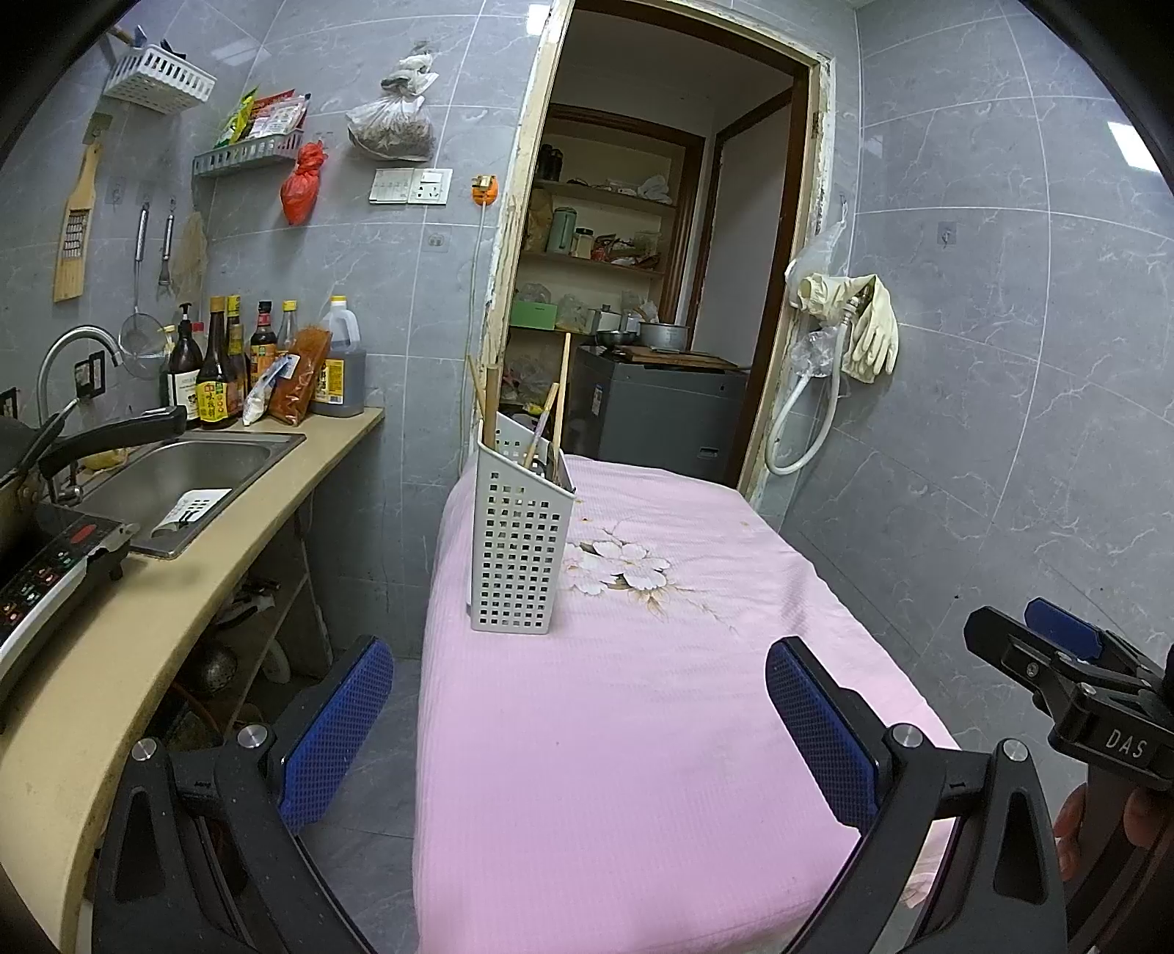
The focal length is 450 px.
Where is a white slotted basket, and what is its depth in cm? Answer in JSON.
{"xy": [519, 511], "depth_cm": 33.0}
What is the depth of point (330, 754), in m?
0.071
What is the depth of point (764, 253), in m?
1.327
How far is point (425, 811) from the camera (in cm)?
21.8
